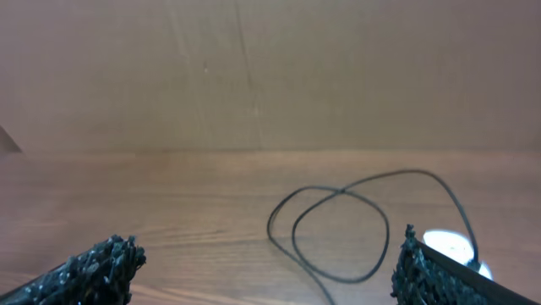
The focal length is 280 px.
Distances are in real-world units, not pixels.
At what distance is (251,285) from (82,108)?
66.0cm

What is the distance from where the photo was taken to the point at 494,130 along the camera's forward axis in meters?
0.587

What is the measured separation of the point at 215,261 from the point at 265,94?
36.7cm

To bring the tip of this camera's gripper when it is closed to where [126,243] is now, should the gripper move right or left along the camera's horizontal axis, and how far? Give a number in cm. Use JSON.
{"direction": "left", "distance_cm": 4.6}

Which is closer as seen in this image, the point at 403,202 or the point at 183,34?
the point at 403,202

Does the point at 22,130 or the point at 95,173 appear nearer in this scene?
the point at 95,173

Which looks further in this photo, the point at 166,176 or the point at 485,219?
the point at 166,176

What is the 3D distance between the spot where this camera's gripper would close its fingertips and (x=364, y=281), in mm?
394

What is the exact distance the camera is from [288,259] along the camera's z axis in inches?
18.41

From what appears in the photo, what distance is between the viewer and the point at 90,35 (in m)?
0.618

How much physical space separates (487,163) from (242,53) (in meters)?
0.569

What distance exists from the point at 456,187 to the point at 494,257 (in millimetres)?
149

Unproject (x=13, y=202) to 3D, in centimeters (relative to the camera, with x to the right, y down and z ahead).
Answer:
(-65.1, 13.2, 69.4)

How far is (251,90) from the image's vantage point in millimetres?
632

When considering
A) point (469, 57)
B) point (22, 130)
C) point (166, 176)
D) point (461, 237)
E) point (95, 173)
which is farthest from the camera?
point (22, 130)

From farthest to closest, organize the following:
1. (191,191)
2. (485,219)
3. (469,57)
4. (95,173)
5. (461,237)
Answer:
1. (95,173)
2. (191,191)
3. (469,57)
4. (485,219)
5. (461,237)

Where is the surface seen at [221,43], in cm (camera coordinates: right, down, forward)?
(-10.0, -22.7, 58.0)

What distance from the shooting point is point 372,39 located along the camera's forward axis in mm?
525

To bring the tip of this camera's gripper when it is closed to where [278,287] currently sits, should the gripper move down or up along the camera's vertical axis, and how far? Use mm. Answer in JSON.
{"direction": "down", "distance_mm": 180}

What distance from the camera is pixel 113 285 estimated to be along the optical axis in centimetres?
8.3

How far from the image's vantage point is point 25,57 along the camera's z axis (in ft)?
2.232

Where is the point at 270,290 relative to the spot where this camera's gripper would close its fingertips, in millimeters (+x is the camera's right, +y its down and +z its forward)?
(4, 184, 336)

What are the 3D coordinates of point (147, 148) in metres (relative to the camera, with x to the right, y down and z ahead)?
(-0.350, -0.007, 0.794)

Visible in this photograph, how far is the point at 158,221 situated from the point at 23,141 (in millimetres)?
645

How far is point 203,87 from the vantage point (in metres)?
0.648

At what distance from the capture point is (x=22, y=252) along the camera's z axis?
562mm

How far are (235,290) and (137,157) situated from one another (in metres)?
0.511
